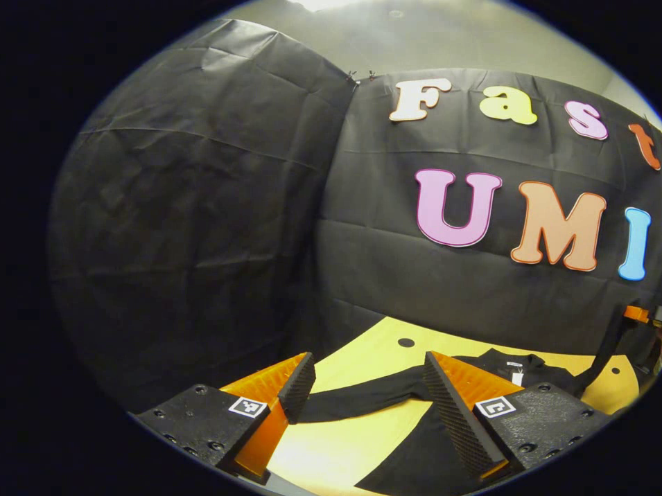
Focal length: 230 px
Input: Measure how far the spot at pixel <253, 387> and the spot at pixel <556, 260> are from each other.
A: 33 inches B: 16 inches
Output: A
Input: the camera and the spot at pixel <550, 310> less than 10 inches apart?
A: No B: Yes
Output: A
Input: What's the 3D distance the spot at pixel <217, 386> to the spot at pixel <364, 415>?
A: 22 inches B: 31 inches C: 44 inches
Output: A
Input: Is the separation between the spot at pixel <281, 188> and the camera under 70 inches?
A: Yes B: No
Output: A
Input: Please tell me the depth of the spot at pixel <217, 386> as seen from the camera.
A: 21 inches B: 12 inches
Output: A
